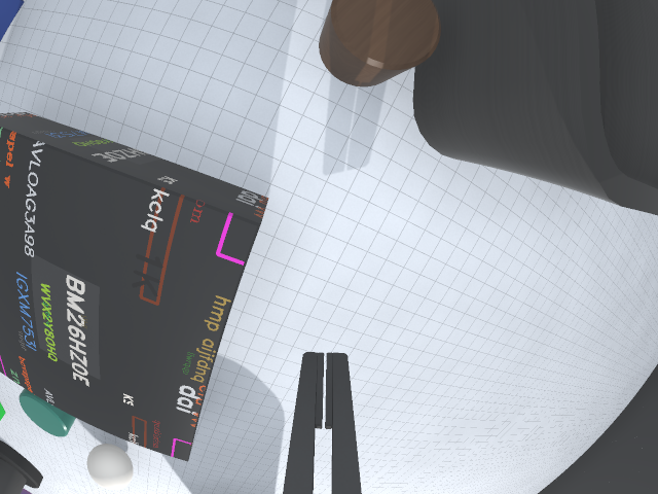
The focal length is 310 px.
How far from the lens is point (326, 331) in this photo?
15.2cm

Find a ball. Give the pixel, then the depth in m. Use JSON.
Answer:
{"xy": [110, 466], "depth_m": 0.146}

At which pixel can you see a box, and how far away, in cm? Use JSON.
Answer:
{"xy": [115, 278], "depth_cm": 8.7}

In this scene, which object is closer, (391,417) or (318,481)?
(391,417)

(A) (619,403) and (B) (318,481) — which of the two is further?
(A) (619,403)

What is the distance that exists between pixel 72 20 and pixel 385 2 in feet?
0.460

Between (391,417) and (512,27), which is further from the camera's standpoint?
(391,417)

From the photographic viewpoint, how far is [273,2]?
9.5 cm

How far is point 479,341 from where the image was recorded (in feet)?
0.558

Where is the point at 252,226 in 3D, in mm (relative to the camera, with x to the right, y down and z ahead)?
(-22, -6, 88)

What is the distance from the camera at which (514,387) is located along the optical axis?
0.198 metres

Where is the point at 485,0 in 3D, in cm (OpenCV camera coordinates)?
(4.3, -6.8, 5.8)

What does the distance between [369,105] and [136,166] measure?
91mm

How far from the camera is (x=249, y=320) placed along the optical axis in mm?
144

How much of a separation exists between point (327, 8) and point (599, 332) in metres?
0.320

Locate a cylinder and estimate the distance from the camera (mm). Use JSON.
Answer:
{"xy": [377, 38], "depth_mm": 73}

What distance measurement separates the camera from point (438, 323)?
0.160 m

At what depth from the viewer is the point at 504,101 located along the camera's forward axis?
0.062 metres

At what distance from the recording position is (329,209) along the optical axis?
0.130 meters

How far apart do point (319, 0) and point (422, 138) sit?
0.073 meters
